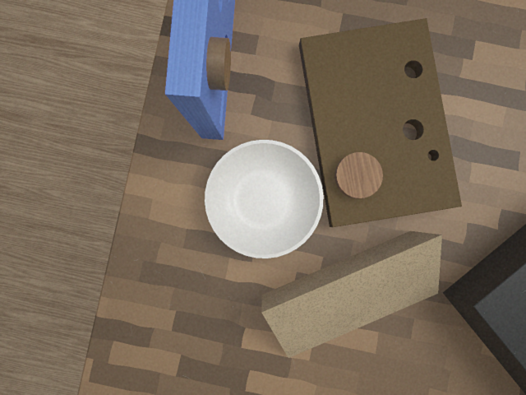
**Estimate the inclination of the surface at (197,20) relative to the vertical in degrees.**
90°.

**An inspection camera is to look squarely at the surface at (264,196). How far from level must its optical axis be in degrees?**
90°.

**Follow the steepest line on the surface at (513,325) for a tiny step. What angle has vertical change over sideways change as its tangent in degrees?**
0°.

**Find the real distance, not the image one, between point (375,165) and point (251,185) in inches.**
4 inches.

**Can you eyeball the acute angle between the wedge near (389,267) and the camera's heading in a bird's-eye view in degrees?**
70°.

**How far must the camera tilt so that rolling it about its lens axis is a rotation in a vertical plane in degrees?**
87°.

